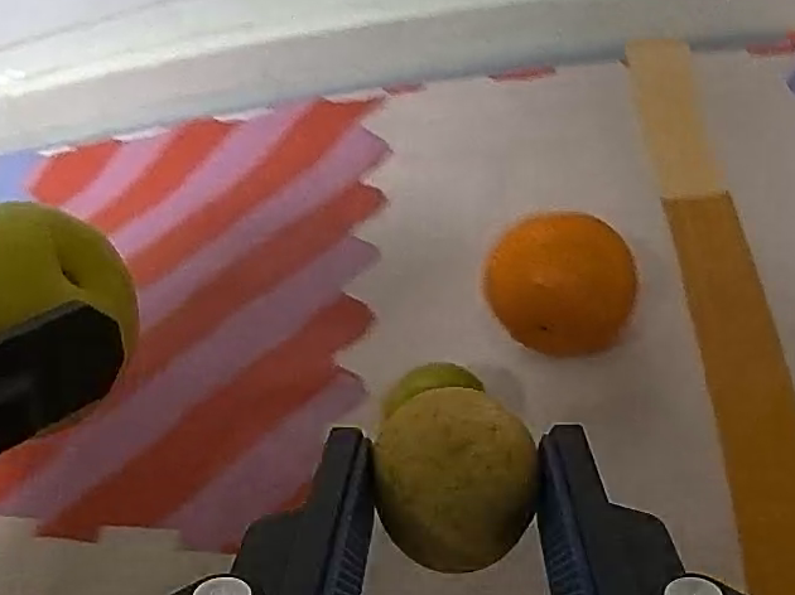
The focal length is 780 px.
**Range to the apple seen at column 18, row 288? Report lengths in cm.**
Estimated at 12.8 cm.

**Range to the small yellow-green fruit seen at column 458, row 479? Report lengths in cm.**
Estimated at 10.9 cm.

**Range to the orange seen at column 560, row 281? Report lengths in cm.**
Estimated at 19.9 cm.

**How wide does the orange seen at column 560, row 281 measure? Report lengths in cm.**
Close to 4.3 cm.

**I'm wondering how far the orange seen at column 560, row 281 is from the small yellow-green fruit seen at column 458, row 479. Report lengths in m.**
My estimate is 0.098 m.

